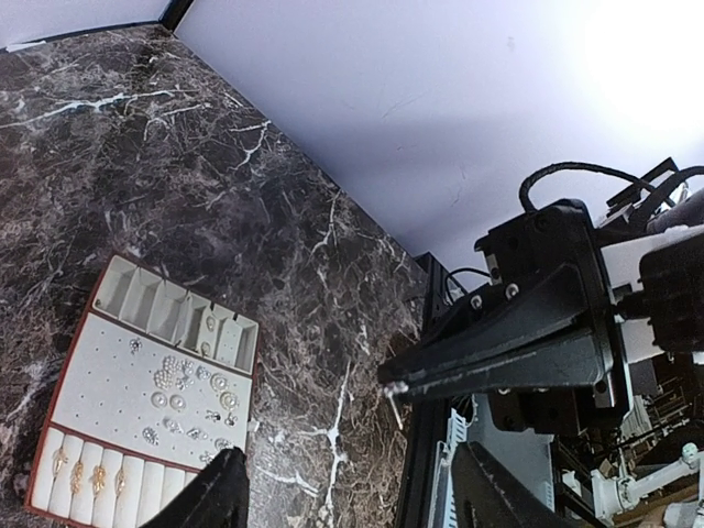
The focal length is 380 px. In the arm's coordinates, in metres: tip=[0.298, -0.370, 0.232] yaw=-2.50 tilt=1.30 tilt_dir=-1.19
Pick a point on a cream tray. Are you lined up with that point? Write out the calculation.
Cream tray: at (152, 395)
Spot straight below the gripper: (146, 501)
Error right in the image ≈ -0.019 m
Error up in the image ≈ 0.075 m
Image right, in the arm's axes = (cos(yaw), sin(yaw)) = (cos(-2.50), sin(-2.50)) = (-0.801, -0.598)
Image up, in the arm's axes = (-sin(yaw), cos(yaw)) = (0.598, -0.801)
Move = error right × image right + error up × image up = -0.019 × (-0.801, -0.598) + 0.075 × (0.598, -0.801) = (0.060, -0.049) m
Target = tip + move = (0.298, -0.370) + (0.060, -0.049) = (0.358, -0.419) m
Distance to move = √(0.060² + (-0.049)²) = 0.077 m
Lined up (within 0.02 m)? 0.077 ≥ 0.02, so no
